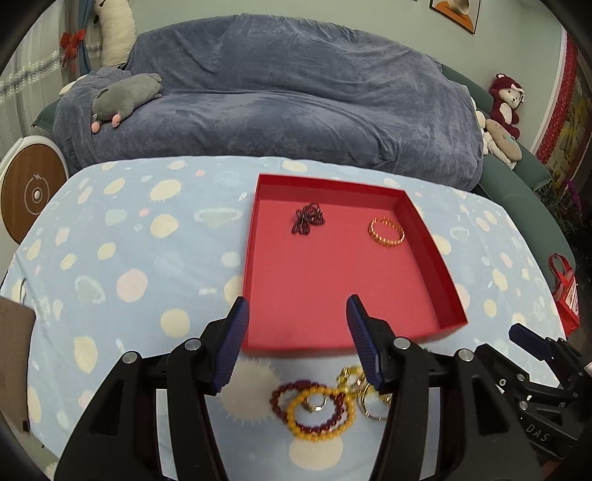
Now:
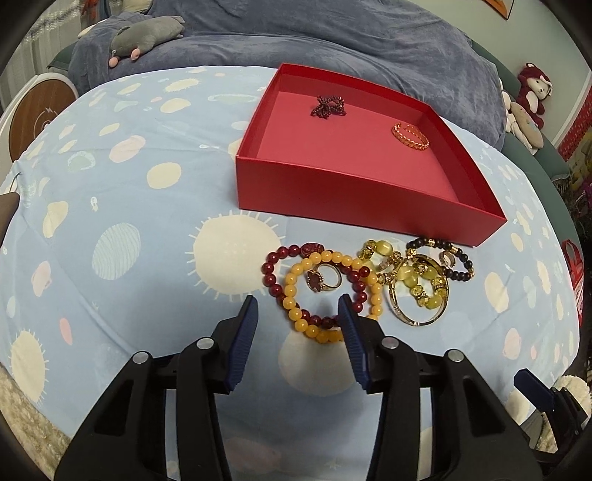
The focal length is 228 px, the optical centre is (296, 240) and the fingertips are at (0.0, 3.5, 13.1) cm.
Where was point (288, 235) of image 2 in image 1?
[284, 375]
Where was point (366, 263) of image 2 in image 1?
[343, 388]
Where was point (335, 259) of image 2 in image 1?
[320, 391]
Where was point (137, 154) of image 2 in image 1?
[143, 295]
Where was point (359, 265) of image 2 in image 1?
[337, 391]
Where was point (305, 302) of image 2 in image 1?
[301, 420]
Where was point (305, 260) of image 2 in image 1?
[299, 395]
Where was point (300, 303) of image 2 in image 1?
[299, 421]
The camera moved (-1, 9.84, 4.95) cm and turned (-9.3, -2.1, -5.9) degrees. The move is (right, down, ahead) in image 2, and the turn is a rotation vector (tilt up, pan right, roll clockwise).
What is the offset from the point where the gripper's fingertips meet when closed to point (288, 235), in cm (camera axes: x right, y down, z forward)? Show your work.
Same point in image 1: (284, 375)
Lens distortion: too large to triangulate
Depth by eye ≈ 16.0 cm
Right of the camera = (x - centre x) × depth / focal length = (288 - 296) × 16.0 / 228 = -0.6 cm
Down from the camera = (y - centre y) × depth / focal length = (235 - 240) × 16.0 / 228 = -0.4 cm
From the fingertips = (right, down, depth) - fingertips = (-0.6, -0.4, 16.0) - (0.0, 3.5, 13.1) = (-0.6, -3.9, 2.9) cm
Would the fingertips close on that exact spot? no
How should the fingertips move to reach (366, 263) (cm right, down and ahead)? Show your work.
Same point in image 1: (343, 388)
Lens distortion: too large to triangulate
Depth by eye ≈ 15.0 cm
Right of the camera ≈ 4.8 cm
Down from the camera ≈ 1.6 cm
From the fingertips = (right, down, depth) - fingertips = (4.8, 1.6, 15.0) - (0.0, 3.5, 13.1) = (4.8, -1.9, 1.9) cm
Would the fingertips close on that exact spot? no
